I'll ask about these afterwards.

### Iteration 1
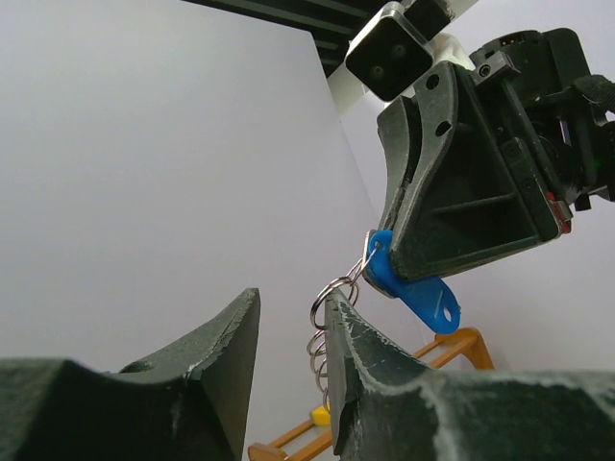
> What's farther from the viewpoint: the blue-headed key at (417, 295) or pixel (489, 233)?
Pixel (489, 233)

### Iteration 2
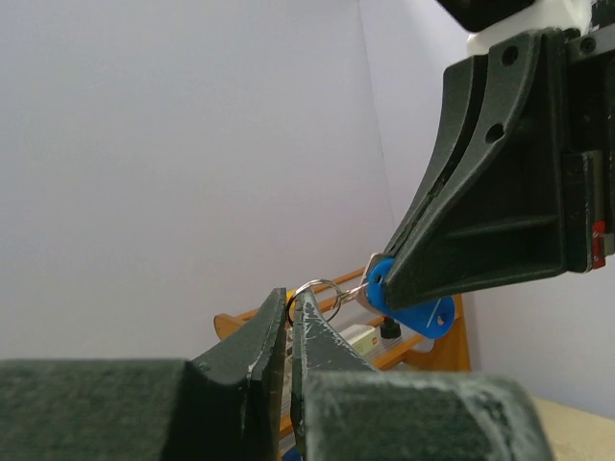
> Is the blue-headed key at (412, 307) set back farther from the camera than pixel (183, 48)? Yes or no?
No
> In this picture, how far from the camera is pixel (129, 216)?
22.9 in
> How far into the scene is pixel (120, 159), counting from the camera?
22.6 in
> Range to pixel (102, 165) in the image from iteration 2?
22.0 in
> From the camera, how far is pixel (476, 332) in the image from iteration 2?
32.8 in
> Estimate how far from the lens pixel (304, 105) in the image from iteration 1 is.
38.5 in
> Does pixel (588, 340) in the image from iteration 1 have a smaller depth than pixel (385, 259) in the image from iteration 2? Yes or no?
No
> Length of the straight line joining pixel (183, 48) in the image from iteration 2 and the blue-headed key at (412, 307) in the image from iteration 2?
25.5 in
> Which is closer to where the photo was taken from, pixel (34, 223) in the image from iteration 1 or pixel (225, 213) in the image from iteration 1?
Pixel (34, 223) in the image from iteration 1
